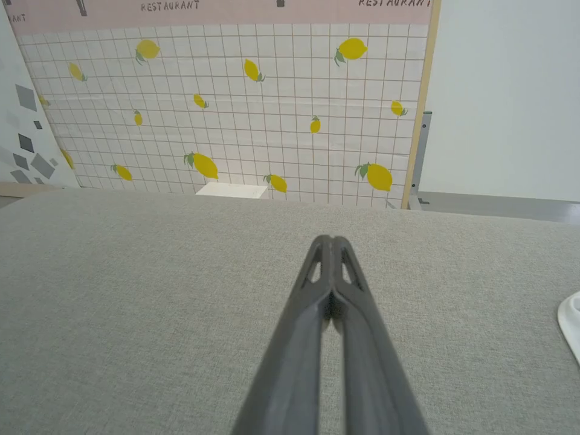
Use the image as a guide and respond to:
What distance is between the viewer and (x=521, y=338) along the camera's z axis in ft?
0.764

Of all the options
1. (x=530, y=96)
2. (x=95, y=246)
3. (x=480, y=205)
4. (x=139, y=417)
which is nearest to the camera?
(x=139, y=417)

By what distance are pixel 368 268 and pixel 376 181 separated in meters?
0.664

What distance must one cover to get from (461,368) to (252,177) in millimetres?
905

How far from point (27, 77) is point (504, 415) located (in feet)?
4.844

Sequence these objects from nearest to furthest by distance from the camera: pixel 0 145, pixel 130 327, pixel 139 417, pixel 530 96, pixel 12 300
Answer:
pixel 139 417, pixel 130 327, pixel 12 300, pixel 530 96, pixel 0 145

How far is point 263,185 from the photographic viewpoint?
105.0 centimetres

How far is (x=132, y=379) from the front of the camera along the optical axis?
238 mm

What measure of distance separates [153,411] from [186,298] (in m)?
0.103

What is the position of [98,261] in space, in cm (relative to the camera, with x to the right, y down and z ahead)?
(-21.8, 5.1, 36.3)

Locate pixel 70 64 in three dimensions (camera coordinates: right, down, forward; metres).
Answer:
(-0.697, -0.486, 0.993)

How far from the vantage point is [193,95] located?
0.945 m

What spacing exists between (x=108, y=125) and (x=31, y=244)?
2.671 feet

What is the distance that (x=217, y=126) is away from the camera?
0.981 meters

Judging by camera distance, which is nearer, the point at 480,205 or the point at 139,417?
the point at 139,417

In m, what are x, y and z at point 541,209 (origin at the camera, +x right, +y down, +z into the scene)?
(0.920, -0.029, 0.994)

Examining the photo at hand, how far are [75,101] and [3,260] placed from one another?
89.8 cm

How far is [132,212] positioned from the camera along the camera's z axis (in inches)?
18.47

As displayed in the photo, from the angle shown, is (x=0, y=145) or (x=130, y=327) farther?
(x=0, y=145)

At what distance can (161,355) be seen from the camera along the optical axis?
0.829 feet

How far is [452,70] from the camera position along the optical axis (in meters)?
0.855

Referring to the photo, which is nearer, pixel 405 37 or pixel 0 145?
pixel 405 37

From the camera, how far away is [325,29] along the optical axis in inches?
30.02
